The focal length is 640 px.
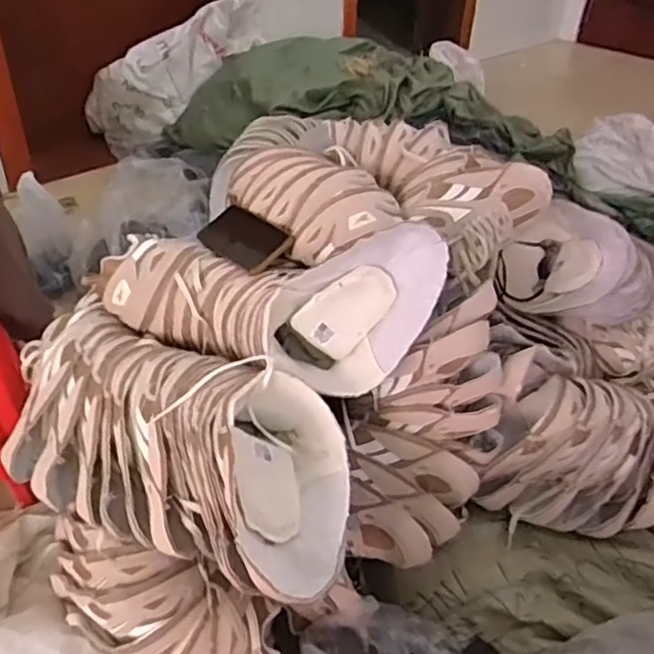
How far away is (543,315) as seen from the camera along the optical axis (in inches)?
40.58

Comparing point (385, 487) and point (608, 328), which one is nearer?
point (385, 487)

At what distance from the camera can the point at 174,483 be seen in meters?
0.715

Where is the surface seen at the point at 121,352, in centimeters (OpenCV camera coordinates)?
(-25.9, 3.2, 81.1)

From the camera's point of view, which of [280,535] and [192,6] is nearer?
[280,535]

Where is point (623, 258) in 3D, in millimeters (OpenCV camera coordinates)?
(406, -94, 877)

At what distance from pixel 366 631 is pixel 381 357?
1.040 ft

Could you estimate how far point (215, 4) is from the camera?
2.032 metres

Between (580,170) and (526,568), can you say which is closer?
(526,568)

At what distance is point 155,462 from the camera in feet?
2.374

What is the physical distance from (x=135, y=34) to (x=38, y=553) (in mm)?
1889

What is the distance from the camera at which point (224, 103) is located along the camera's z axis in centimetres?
196.4

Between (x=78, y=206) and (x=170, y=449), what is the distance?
138.8 cm

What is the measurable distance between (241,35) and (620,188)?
1.297 meters

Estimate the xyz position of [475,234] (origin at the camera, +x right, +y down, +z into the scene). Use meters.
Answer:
(0.200, -0.124, 0.860)

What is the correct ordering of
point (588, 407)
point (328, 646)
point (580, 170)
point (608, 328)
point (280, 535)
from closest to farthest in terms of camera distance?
point (280, 535)
point (328, 646)
point (588, 407)
point (608, 328)
point (580, 170)

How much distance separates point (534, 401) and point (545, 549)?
0.839 ft

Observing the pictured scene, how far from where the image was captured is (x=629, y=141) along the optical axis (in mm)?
2011

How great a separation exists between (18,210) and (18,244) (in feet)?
1.008

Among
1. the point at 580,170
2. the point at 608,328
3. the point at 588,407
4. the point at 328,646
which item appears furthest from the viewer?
the point at 580,170

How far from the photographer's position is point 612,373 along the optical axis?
3.302 feet

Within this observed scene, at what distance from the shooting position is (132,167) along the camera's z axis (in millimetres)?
1475

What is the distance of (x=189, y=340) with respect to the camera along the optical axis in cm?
85.5
